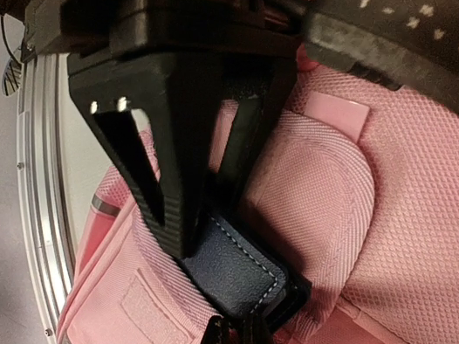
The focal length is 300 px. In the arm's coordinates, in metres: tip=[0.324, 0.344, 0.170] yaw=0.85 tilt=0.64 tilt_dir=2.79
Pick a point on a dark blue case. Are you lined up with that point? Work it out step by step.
Dark blue case: at (231, 274)
Going straight down, the gripper lands at: (293, 257)
Offset right in the image ≈ -0.009 m
Offset up in the image ≈ 0.016 m (measured parallel to the ground, though from here the point appears below the landing spot)
Image right, in the arm's axes = (cos(yaw), sin(yaw)) = (cos(0.85), sin(0.85)) = (0.660, 0.751)
Image up, in the arm's axes = (-sin(yaw), cos(yaw)) = (-0.751, 0.660)
Move = offset right × image right + offset up × image up = -0.009 × (0.660, 0.751) + 0.016 × (-0.751, 0.660) = (-0.018, 0.004) m
New position = tip + move = (0.324, 0.344) + (-0.018, 0.004) = (0.306, 0.348) m
Distance to move = √((-0.018)² + 0.004²) = 0.018 m
Lined up (within 0.02 m)? 0.018 < 0.02, so yes
